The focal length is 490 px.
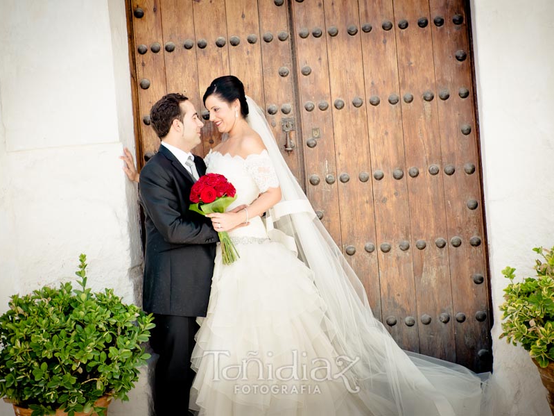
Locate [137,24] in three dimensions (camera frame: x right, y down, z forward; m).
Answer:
(-0.87, -1.14, 3.03)

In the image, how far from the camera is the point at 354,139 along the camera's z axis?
118 inches

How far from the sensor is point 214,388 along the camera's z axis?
90.7 inches

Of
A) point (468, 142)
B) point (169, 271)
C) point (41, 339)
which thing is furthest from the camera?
point (468, 142)

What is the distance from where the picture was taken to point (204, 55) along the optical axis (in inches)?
119

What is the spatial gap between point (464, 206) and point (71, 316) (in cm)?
226

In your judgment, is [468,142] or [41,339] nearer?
[41,339]

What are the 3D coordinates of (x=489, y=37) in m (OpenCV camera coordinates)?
(1.18, -0.95, 2.69)

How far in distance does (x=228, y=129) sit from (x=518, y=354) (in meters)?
2.05

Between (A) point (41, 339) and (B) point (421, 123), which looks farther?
(B) point (421, 123)

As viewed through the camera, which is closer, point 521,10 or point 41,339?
point 41,339

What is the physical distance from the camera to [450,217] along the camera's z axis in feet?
9.75

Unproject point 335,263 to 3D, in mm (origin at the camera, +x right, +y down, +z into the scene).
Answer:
(331, 311, 2723)

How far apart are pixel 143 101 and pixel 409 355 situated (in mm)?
2237

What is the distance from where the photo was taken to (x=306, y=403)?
234 centimetres

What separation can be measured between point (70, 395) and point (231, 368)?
70 centimetres

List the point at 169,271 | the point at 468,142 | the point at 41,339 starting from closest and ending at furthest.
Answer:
the point at 41,339
the point at 169,271
the point at 468,142

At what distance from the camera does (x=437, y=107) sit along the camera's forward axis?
2.97 metres

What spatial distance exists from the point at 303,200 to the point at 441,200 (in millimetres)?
905

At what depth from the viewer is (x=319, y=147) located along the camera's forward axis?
119 inches

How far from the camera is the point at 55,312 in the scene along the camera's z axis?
7.20 ft

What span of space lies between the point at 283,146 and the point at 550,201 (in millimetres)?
1552

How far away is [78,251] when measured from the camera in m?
2.72
